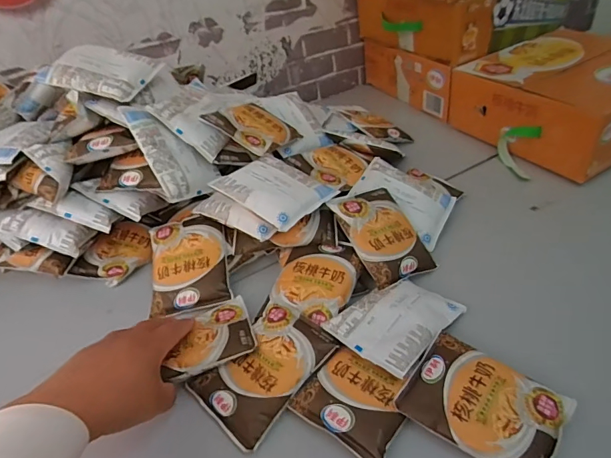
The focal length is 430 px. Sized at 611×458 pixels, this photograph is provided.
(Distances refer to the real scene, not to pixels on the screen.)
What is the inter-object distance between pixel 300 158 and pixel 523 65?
440mm

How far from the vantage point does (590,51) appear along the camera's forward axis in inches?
28.24

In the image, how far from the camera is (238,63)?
822mm

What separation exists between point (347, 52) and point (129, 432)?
0.813m

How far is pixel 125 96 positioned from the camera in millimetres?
546

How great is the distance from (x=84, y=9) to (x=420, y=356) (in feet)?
2.255

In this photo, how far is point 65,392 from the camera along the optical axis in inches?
12.36

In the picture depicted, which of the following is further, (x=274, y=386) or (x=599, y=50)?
(x=599, y=50)

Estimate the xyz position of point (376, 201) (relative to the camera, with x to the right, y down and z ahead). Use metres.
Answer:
(0.090, -0.035, 0.530)

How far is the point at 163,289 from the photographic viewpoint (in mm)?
524

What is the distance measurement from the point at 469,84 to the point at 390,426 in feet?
1.906

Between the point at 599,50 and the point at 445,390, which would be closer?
the point at 445,390

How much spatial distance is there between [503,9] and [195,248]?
0.656 metres

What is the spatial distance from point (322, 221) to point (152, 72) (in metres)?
0.301

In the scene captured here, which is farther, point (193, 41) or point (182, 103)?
point (193, 41)

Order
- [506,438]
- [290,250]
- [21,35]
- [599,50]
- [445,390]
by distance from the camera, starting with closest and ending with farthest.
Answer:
[506,438] < [445,390] < [290,250] < [21,35] < [599,50]

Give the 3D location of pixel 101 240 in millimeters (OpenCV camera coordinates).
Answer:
(-275, 15, 606)

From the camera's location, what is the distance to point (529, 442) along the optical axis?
0.328m

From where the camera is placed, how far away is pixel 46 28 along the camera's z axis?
2.169 ft

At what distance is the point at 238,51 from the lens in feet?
2.662

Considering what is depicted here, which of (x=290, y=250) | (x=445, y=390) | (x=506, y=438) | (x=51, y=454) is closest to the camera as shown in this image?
(x=51, y=454)

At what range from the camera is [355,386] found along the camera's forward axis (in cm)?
38.9

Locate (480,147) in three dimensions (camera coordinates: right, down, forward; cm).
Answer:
(31.2, -14.6, 73.5)
